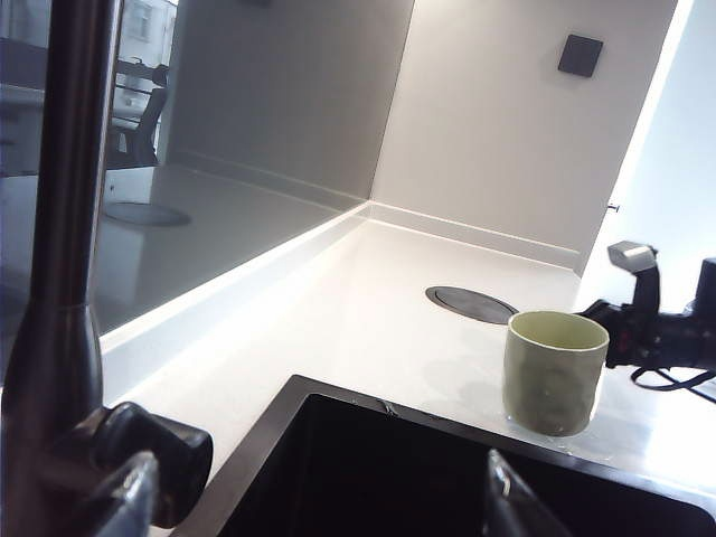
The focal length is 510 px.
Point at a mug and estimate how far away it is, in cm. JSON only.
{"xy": [554, 373], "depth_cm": 44.9}
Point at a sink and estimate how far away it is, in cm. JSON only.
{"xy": [369, 471], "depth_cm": 46.5}
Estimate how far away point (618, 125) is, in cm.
123.9
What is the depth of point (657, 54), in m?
1.186
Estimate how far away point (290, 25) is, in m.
0.607
